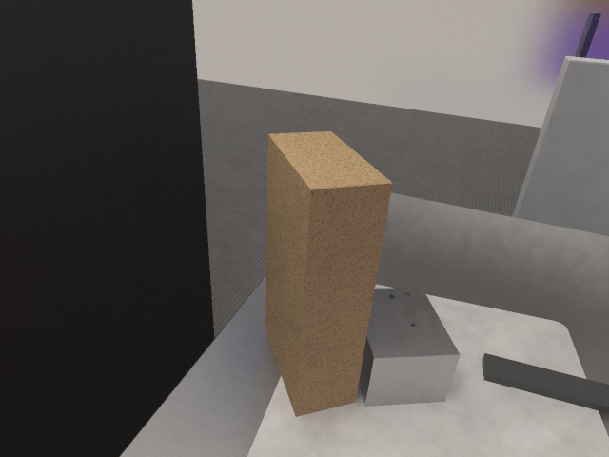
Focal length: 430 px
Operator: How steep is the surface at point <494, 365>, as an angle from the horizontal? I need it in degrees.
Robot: 0
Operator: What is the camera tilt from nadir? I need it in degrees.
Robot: 60
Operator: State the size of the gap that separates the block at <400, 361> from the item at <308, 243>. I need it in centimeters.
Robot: 0.8
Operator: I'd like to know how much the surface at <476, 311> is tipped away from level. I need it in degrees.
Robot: 0
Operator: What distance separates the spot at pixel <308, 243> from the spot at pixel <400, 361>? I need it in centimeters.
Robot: 15.3
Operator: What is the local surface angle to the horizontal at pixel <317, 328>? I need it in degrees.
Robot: 90
